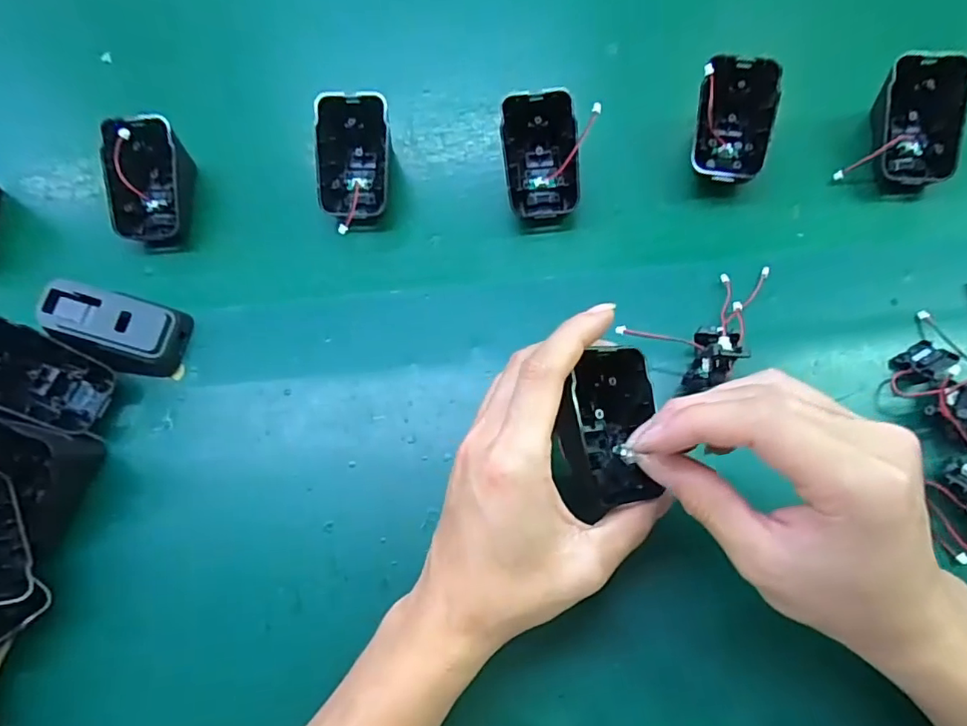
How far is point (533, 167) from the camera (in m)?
0.33
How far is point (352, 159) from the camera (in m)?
0.33
